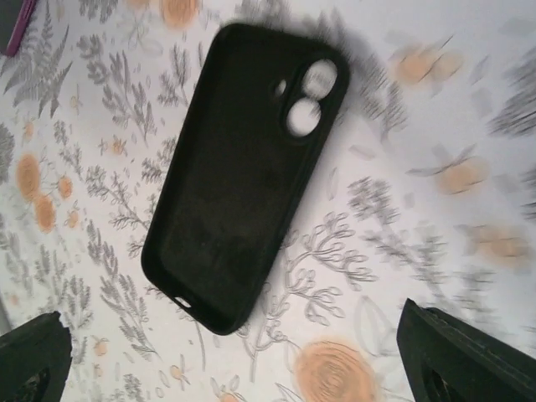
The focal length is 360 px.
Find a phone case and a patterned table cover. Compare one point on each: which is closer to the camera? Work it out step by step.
Phone case: at (243, 163), depth ≈ 18.9 cm
Patterned table cover: at (440, 221), depth ≈ 14.0 cm
Comparison: 14.0 < 18.9
Answer: patterned table cover
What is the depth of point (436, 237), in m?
0.14
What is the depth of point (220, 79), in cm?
19.4
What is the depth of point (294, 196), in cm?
16.9
